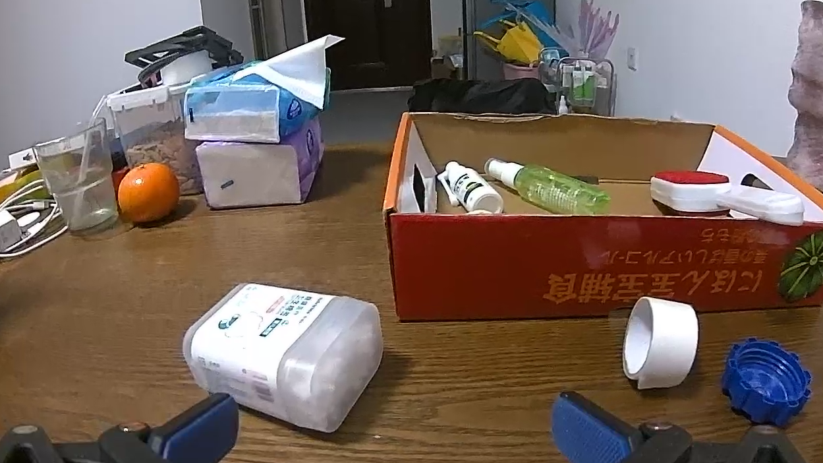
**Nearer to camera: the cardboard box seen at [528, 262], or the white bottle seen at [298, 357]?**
The white bottle.

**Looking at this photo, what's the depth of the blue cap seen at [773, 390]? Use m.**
0.204 m.

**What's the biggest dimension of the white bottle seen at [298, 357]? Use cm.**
9.4 cm.

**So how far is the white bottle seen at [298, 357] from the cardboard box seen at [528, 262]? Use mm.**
134 mm.

